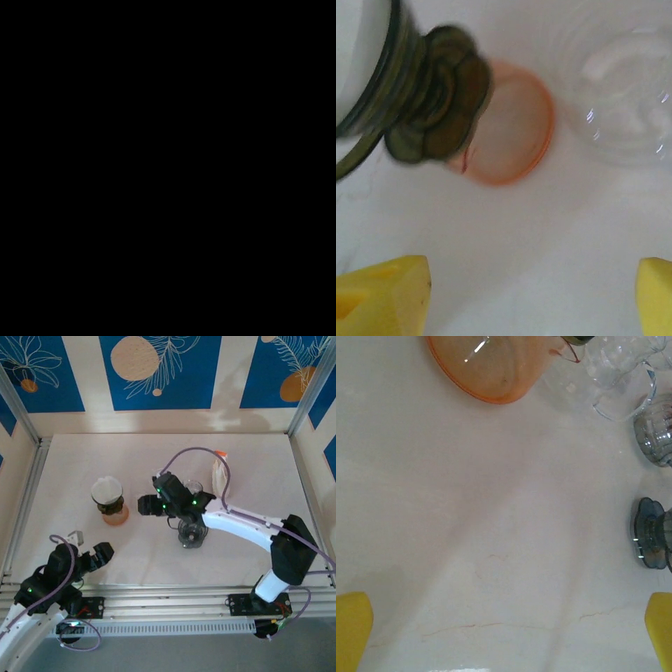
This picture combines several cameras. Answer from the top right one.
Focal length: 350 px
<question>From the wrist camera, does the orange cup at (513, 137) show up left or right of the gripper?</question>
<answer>Left, as far as I can tell.</answer>
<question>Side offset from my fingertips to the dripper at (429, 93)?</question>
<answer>My estimate is 63 millimetres to the left.</answer>
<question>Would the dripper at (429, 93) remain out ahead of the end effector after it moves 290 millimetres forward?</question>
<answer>No.</answer>
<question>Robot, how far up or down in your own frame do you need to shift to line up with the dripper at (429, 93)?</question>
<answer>Looks like 8 millimetres up.</answer>
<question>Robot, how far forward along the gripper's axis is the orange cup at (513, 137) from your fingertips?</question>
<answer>201 millimetres.</answer>
